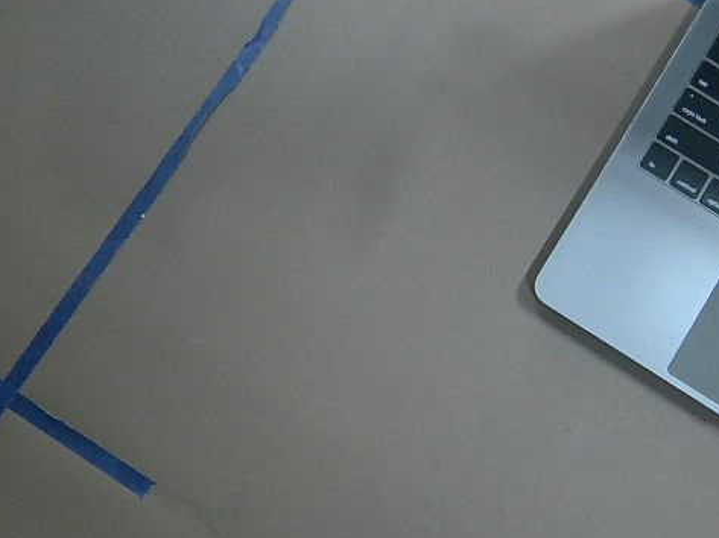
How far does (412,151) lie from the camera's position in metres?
0.394

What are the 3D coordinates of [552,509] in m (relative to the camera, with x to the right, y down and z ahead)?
(0.102, 0.128, 0.365)

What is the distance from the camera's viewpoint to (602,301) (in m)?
0.377

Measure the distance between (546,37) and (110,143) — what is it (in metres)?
0.250

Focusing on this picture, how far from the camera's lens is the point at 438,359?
1.239 feet

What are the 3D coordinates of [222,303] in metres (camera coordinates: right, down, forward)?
(-0.073, 0.018, 0.384)

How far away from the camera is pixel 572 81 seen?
1.305 ft

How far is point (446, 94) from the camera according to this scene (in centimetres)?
39.8

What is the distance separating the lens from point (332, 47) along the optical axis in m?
0.403

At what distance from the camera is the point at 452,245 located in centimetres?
38.6

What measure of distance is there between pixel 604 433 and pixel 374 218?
0.559 ft

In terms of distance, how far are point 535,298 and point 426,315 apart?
0.061 meters

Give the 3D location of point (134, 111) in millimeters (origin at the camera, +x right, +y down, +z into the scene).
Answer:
(-123, -86, 400)

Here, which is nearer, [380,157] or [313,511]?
[313,511]

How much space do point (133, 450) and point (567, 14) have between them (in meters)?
0.339

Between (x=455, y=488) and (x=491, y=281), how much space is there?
0.112 m

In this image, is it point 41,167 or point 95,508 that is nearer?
point 95,508

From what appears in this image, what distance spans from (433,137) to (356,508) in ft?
0.673

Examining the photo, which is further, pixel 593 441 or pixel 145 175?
pixel 145 175

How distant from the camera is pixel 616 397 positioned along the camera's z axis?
1.224ft

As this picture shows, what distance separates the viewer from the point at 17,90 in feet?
1.321
